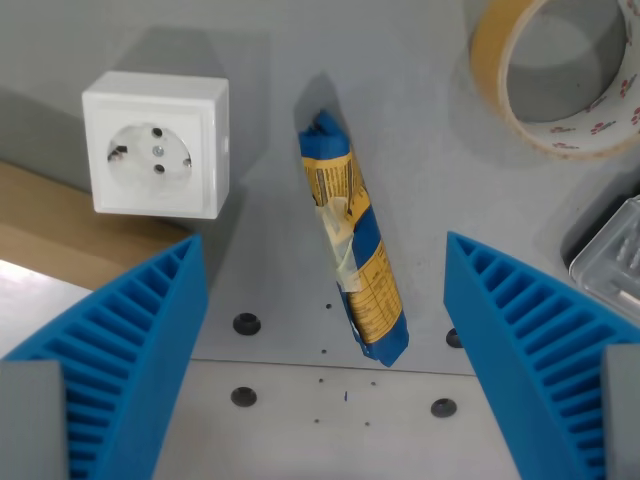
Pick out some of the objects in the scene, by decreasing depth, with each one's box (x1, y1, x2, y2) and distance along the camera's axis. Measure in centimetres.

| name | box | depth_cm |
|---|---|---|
| clear plastic box | [569, 196, 640, 325] | 35.0 |
| blue and yellow wrapper | [299, 112, 409, 367] | 34.3 |
| tape roll | [471, 0, 640, 159] | 30.3 |
| white power socket | [82, 71, 229, 219] | 30.2 |
| brown cardboard box | [0, 162, 189, 290] | 30.2 |

